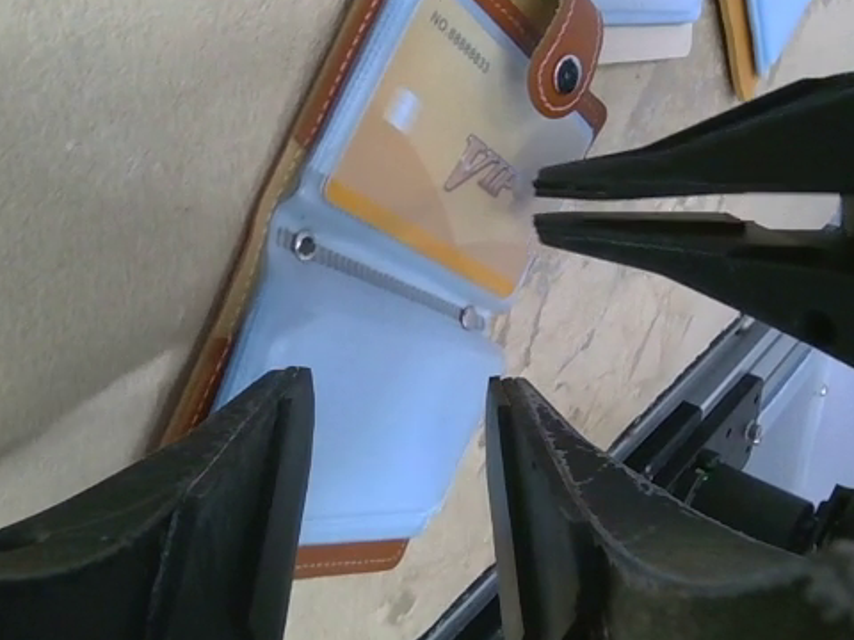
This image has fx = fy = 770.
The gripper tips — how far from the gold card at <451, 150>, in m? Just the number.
0.07
